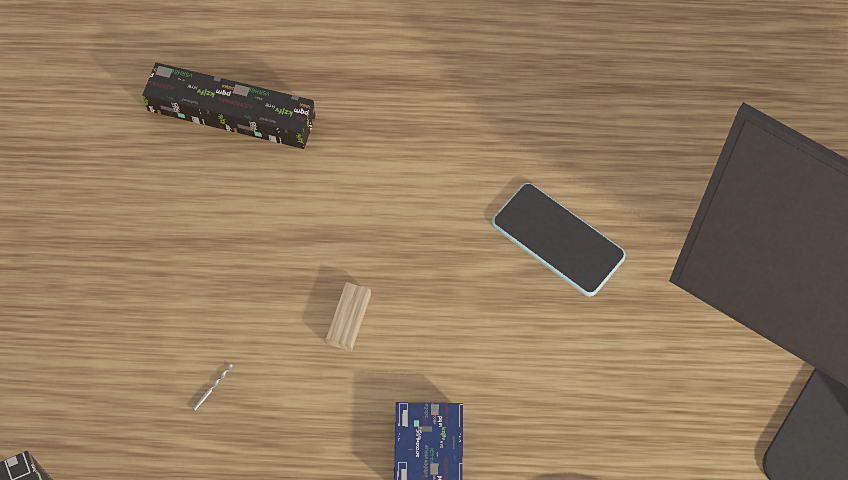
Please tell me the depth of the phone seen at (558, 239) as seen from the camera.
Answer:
159 cm
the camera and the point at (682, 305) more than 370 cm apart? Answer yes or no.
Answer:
no
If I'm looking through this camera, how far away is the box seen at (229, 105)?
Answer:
162 cm
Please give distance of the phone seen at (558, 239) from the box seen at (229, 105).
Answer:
40 cm
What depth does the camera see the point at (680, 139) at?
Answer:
165 cm
